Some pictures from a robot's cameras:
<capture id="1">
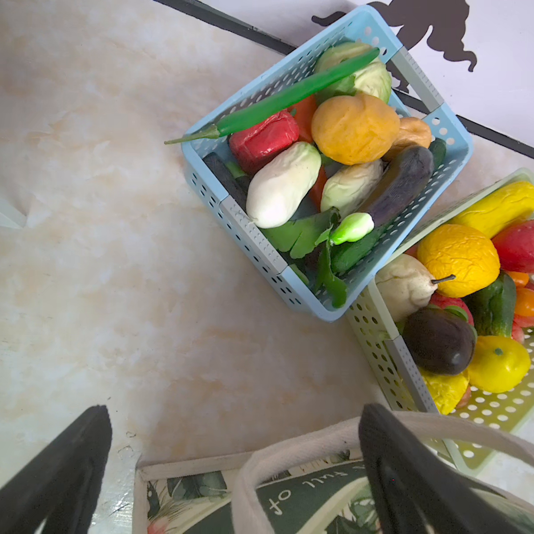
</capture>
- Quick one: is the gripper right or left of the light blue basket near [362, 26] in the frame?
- Left.
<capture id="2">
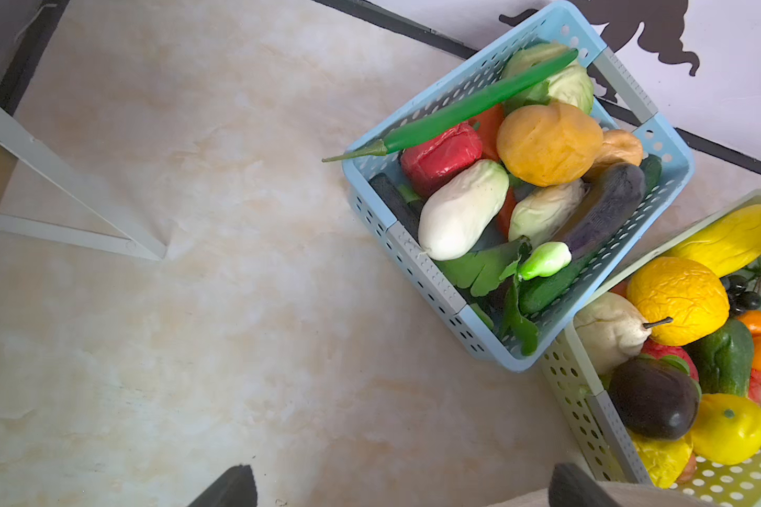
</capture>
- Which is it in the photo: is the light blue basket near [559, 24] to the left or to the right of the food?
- Left.
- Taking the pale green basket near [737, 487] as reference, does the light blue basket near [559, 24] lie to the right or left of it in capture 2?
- Left.
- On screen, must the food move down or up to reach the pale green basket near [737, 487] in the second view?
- Down.
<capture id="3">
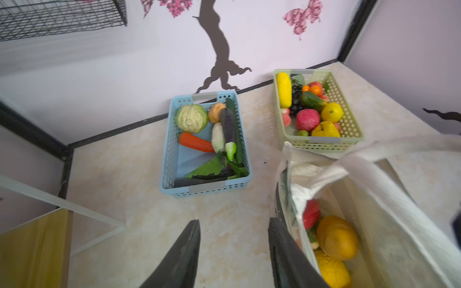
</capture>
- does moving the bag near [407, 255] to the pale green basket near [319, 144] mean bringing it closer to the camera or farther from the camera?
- Farther.
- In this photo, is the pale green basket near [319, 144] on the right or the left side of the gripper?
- Right.
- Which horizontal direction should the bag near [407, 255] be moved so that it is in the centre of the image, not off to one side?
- Left.
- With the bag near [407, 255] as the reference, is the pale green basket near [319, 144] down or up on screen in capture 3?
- Up.
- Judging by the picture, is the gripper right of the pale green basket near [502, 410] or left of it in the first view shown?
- Left.
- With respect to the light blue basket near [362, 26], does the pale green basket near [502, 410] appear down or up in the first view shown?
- Down.
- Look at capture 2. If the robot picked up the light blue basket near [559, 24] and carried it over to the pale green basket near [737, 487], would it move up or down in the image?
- Down.
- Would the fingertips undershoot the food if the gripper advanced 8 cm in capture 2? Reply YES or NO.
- YES.
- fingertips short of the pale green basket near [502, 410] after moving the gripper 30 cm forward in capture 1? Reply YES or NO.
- NO.
